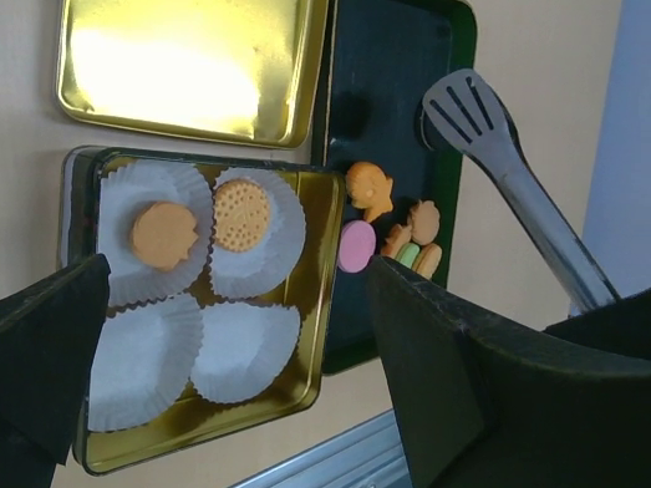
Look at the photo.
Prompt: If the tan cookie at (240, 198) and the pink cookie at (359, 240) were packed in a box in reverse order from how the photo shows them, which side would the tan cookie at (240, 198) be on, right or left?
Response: Right.

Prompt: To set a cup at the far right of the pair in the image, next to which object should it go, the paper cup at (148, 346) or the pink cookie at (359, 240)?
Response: The pink cookie.

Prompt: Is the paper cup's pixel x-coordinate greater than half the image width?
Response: No.

